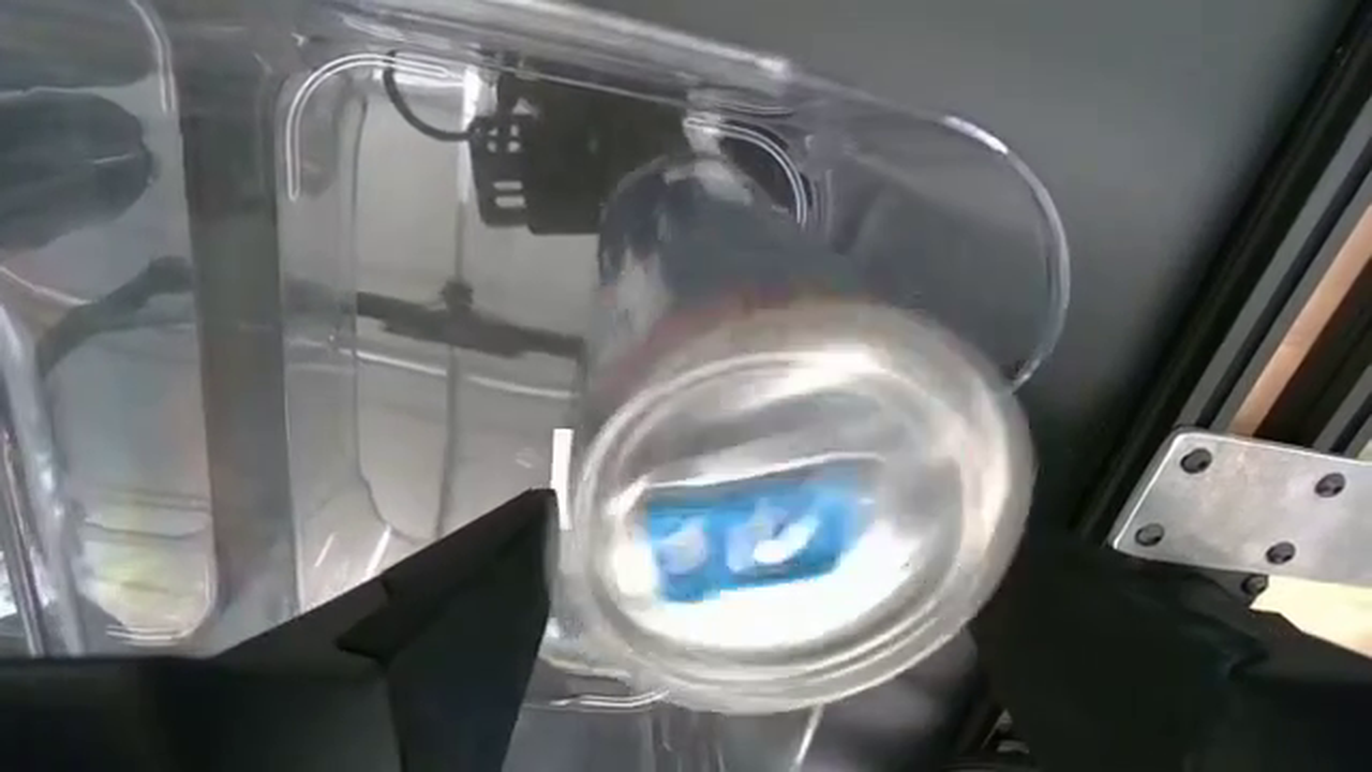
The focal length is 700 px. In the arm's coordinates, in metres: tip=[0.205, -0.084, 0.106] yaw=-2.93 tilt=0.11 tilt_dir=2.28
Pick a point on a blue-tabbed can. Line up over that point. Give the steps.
Blue-tabbed can: pixel (783, 526)
Where the gripper would land: (752, 508)
Gap right in the picture ≈ 0.001 m
Gap up in the picture ≈ 0.009 m (measured in the arm's xy plane; from this camera angle, the point appears below the landing spot)
Picture right, in the arm's axes = (cos(yaw), sin(yaw)) = (cos(-2.93), sin(-2.93)) = (-0.978, -0.210)
Picture up, in the arm's axes = (-sin(yaw), cos(yaw)) = (0.210, -0.978)
Move = gap right · picture right + gap up · picture up = 0.001 · (-0.978, -0.210) + 0.009 · (0.210, -0.978) = (0.001, -0.009) m
Goal = tip + move = (0.205, -0.084) + (0.001, -0.009) = (0.206, -0.093) m
Length of the move = √(0.001² + (-0.009)²) = 0.009 m
Lined up before moving (within 0.02 m)? 0.009 < 0.02, so yes
